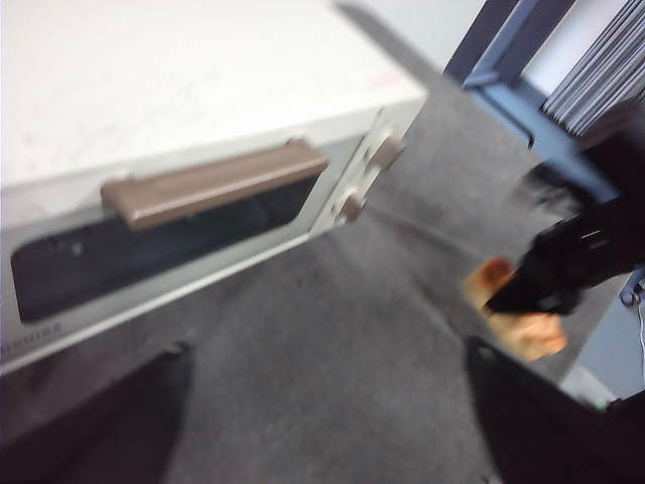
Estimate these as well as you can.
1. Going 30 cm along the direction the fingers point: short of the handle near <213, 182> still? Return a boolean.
false
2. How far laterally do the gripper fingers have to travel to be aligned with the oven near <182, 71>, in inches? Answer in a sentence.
Seen from the wrist camera, the oven near <182, 71> is offset from the fingertips by 3 in left.
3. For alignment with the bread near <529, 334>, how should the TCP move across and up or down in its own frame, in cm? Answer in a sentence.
The in-plane displacement from the gripper axis to the bread near <529, 334> amounts to 19 cm right and 17 cm down.
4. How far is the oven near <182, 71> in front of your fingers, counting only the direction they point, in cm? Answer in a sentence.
Counting only the direction the gripper points, the oven near <182, 71> is ahead of the jaw tips by 18 cm.
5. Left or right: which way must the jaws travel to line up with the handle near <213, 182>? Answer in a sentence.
The handle near <213, 182> is positioned to the gripper's left.
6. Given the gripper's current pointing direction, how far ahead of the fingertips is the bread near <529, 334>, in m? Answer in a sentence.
The forward offset of the bread near <529, 334> from the gripper's fingertips along the gripper's axis is 0.28 m.
